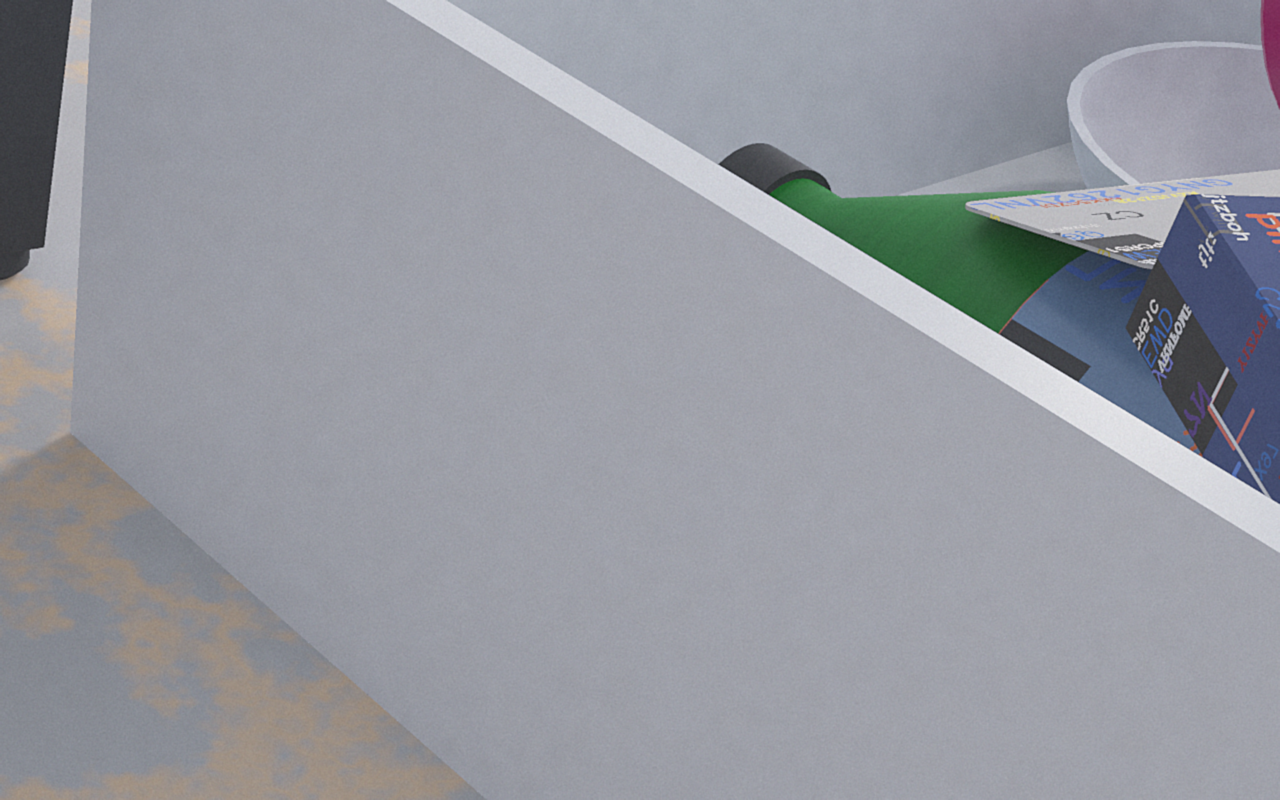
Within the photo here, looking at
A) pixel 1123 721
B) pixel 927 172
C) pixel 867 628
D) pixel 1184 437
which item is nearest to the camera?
pixel 1123 721

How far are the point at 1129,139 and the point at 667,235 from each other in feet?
1.009

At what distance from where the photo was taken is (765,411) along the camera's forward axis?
0.334m

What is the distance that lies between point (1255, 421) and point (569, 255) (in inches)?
4.00

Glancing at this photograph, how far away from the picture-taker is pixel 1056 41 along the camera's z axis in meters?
0.632

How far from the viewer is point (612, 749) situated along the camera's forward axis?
1.239 feet

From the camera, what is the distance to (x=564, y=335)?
361 millimetres

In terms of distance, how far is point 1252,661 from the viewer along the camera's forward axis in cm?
28.6

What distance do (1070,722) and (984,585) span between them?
0.020 m

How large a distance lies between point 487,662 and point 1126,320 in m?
0.127

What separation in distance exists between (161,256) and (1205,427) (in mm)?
180

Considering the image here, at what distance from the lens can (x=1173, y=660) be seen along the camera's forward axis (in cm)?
29.4

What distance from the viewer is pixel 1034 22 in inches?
24.46

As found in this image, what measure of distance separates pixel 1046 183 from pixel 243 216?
0.280 m

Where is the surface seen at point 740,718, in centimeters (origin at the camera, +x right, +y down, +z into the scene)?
(1.4, 4.5, 35.4)

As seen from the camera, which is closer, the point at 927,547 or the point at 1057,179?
the point at 927,547

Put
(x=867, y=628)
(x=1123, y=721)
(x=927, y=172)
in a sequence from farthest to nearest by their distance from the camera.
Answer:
(x=927, y=172) → (x=867, y=628) → (x=1123, y=721)

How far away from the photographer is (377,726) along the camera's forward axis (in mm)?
417

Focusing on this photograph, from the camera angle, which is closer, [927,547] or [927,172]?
[927,547]

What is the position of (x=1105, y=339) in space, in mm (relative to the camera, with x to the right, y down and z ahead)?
(80, -10, 432)

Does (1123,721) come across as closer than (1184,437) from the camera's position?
Yes

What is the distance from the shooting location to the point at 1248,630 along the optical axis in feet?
0.935

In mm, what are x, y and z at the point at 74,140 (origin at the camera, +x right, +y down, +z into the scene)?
(-130, -60, 579)
